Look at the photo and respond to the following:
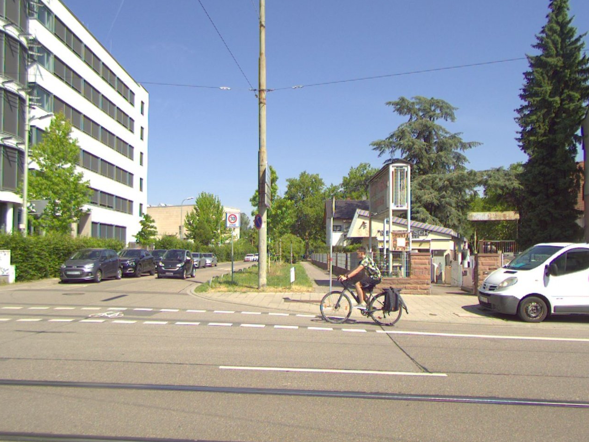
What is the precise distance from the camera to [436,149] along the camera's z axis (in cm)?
7775

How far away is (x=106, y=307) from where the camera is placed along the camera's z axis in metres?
11.2

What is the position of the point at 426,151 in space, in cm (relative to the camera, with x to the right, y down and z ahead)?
(1992, -1006, 7191)

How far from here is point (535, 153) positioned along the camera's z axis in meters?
32.1

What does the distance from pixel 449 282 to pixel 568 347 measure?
12028 mm

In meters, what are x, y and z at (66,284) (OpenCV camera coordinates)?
(-9.00, 2.40, 17.30)

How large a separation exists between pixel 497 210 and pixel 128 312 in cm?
8189

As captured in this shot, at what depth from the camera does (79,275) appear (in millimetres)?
18605

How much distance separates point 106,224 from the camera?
4611 cm

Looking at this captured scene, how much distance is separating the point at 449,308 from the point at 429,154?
58.0 metres

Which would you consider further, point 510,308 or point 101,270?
point 101,270

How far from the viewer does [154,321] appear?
9294 millimetres

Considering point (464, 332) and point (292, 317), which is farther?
point (292, 317)

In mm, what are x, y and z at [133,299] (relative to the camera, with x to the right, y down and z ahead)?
(-4740, 2215, 13039)

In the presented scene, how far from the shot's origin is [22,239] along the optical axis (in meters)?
18.9

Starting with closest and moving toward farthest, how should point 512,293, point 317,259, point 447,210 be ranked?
point 512,293
point 317,259
point 447,210

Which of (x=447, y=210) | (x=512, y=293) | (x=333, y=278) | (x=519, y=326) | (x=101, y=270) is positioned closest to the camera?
(x=519, y=326)

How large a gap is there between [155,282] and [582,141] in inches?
1112

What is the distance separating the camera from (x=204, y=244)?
69162mm

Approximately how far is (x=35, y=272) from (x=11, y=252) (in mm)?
1756

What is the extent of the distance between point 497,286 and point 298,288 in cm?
668

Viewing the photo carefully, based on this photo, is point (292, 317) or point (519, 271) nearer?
point (292, 317)

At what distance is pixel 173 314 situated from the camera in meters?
10.6
